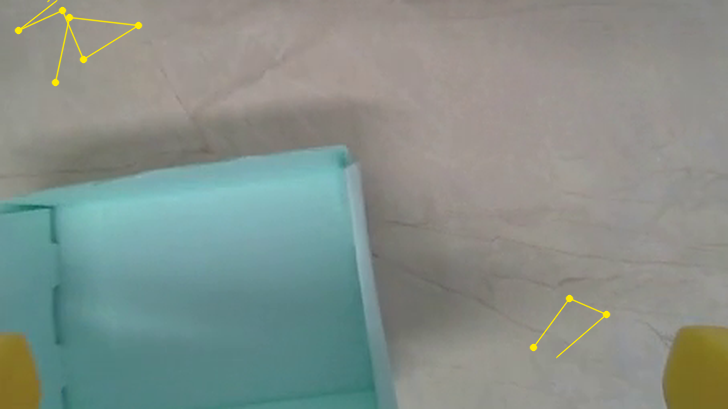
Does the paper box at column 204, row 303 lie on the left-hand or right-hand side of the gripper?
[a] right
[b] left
b
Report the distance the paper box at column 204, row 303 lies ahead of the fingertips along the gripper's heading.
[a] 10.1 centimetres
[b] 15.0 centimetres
b
